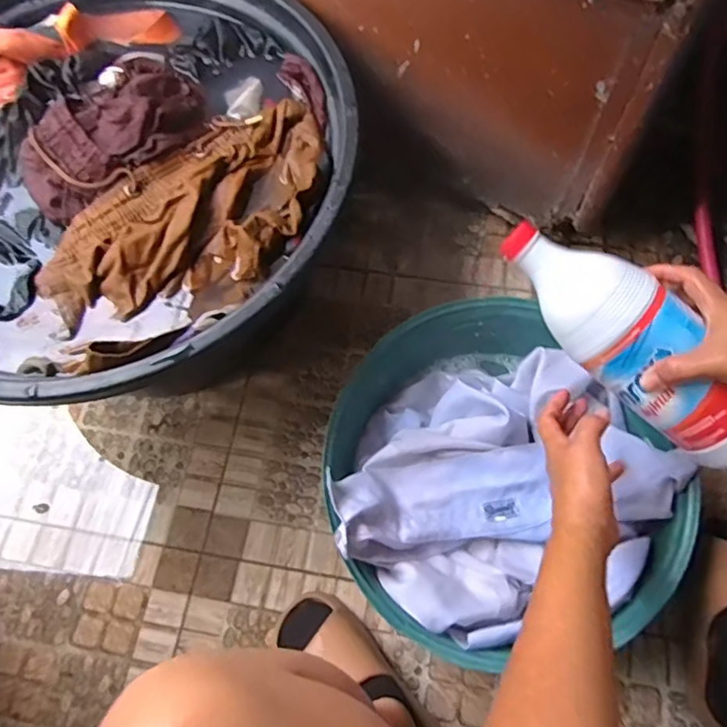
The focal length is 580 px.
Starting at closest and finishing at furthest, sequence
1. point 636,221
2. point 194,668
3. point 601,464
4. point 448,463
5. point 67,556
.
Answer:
1. point 194,668
2. point 601,464
3. point 448,463
4. point 67,556
5. point 636,221

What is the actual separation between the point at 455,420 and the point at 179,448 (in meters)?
0.35

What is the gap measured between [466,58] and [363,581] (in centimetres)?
54.7

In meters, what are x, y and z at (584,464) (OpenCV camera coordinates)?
(0.165, 0.075, 0.426)

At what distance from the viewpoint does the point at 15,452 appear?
2.464ft

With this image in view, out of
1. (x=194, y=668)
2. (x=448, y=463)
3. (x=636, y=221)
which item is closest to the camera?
(x=194, y=668)

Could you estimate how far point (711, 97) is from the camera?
77.6 cm

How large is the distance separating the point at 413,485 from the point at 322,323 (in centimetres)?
26.5

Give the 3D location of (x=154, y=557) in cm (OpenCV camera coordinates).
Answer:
(-24.8, 23.1, 69.5)

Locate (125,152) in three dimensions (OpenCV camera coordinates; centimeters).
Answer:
(-25.0, -22.2, 61.3)

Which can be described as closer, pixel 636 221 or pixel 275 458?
pixel 275 458

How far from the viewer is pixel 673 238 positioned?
79.0 centimetres

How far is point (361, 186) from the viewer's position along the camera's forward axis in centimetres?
89.3

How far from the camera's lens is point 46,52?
694mm

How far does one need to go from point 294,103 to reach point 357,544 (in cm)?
48.3

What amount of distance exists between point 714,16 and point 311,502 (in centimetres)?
78.8

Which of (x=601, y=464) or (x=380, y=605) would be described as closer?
(x=601, y=464)

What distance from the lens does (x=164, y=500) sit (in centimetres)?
72.3

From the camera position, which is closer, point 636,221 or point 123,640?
point 123,640

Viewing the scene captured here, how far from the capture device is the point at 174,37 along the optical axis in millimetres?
718

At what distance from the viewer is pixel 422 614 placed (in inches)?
21.52

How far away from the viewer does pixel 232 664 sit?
29.5 centimetres

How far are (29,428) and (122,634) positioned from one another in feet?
0.95
